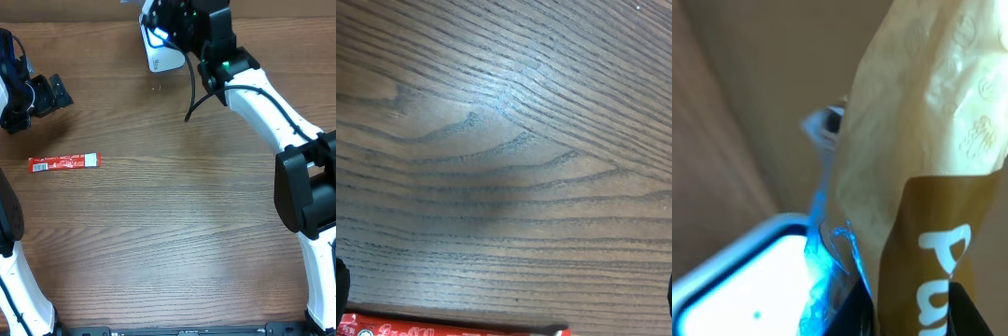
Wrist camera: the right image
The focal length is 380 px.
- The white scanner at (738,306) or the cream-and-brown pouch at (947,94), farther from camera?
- The white scanner
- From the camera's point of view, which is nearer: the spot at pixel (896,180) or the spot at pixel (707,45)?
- The spot at pixel (896,180)
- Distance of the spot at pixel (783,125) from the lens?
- Around 331 millimeters
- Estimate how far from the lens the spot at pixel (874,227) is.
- Around 82 millimeters
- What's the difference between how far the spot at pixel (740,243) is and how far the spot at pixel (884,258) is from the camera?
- Around 141 millimeters
